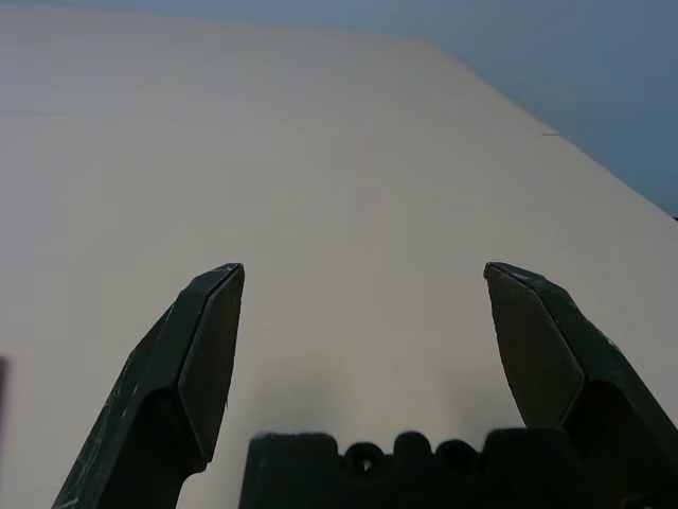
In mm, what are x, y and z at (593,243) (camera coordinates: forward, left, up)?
(308, -194, 7)

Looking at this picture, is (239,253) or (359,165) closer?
(239,253)

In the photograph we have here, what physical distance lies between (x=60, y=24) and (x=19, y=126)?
12.10 inches

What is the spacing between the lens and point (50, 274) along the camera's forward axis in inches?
9.14

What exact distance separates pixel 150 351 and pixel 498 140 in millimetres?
468

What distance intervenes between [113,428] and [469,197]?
1.077ft

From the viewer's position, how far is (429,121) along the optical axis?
19.48 inches

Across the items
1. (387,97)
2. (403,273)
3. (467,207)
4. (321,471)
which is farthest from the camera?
(387,97)

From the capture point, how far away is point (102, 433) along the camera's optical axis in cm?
7.0

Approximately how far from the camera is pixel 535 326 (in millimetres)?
93

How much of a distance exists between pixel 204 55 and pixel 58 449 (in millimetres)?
572

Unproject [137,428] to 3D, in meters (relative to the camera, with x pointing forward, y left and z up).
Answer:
(0.073, 0.034, -0.031)

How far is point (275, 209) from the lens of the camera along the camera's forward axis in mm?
310

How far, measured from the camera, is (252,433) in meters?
0.168

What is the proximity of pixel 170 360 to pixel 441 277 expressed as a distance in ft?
0.659

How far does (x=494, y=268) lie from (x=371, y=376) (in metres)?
0.096

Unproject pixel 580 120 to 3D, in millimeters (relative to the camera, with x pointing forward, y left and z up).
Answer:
(742, -442, 238)

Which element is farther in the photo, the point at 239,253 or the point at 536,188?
the point at 536,188

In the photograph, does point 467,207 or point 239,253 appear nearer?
point 239,253

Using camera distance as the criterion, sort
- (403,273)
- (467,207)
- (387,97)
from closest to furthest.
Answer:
(403,273) → (467,207) → (387,97)

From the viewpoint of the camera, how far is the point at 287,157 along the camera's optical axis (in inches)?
14.98

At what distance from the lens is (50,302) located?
8.45 inches

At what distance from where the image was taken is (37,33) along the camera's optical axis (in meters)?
0.565
